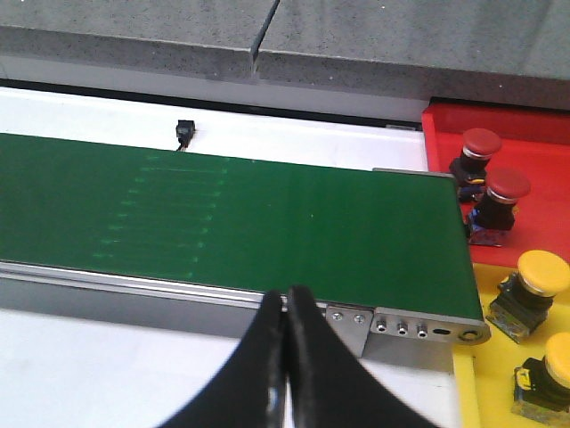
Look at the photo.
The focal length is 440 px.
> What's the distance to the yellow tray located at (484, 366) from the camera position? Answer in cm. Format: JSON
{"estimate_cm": 35.4}
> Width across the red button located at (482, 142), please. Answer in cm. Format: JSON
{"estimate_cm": 3.5}
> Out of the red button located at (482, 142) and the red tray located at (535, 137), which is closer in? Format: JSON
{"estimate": "red button"}
